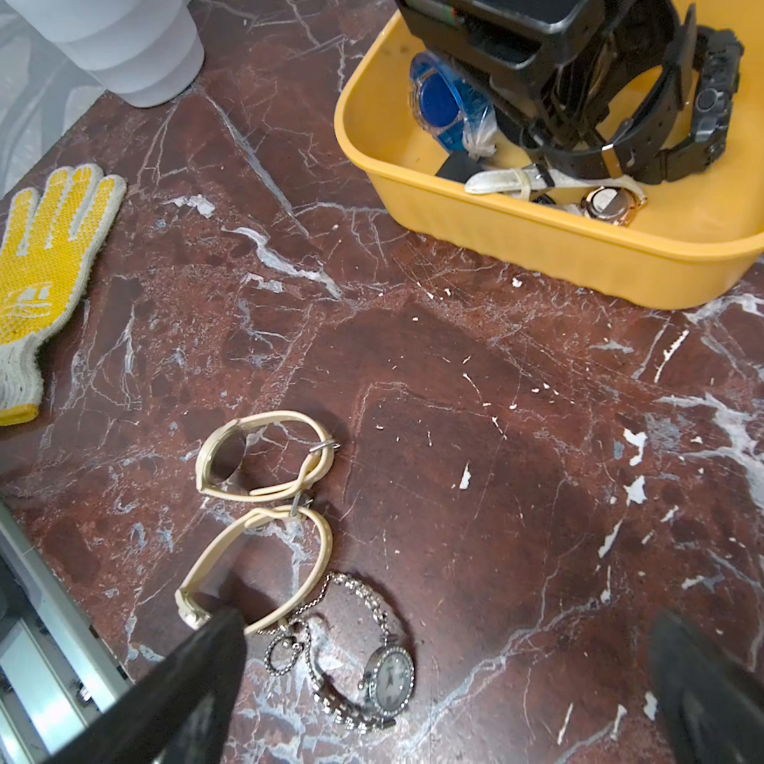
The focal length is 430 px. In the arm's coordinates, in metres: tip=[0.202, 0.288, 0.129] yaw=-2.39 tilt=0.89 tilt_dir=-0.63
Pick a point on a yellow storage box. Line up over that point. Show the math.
Yellow storage box: at (710, 221)
Going straight down, the gripper lands at: (504, 607)
Error right in the image: about 0.126 m
Error up in the image: about 0.185 m
Image right, in the arm's axes = (cos(yaw), sin(yaw)) = (cos(-2.39), sin(-2.39)) = (-0.731, -0.683)
Image up, in the arm's axes = (-sin(yaw), cos(yaw)) = (0.683, -0.731)
Move = error right * image right + error up * image up = 0.126 * (-0.731, -0.683) + 0.185 * (0.683, -0.731) = (0.034, -0.221) m
Target = tip + move = (0.202, 0.288) + (0.034, -0.221) = (0.236, 0.067) m
Distance to move = sqrt(0.034^2 + (-0.221)^2) = 0.224 m
Lined up to begin with (within 0.02 m)? 0.224 >= 0.02, so no
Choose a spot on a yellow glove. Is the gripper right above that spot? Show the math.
Yellow glove: at (9, 311)
Going straight down, the gripper lands at: (504, 607)
Error right in the image: about -0.375 m
Error up in the image: about 0.190 m
Image right, in the arm's axes = (cos(yaw), sin(yaw)) = (cos(-2.39), sin(-2.39)) = (-0.731, -0.683)
Image up, in the arm's axes = (-sin(yaw), cos(yaw)) = (0.683, -0.731)
Move = error right * image right + error up * image up = -0.375 * (-0.731, -0.683) + 0.190 * (0.683, -0.731) = (0.404, 0.117) m
Target = tip + move = (0.202, 0.288) + (0.404, 0.117) = (0.606, 0.405) m
Distance to move = sqrt(0.404^2 + 0.117^2) = 0.421 m
Lined up (within 0.02 m)? 0.421 >= 0.02, so no
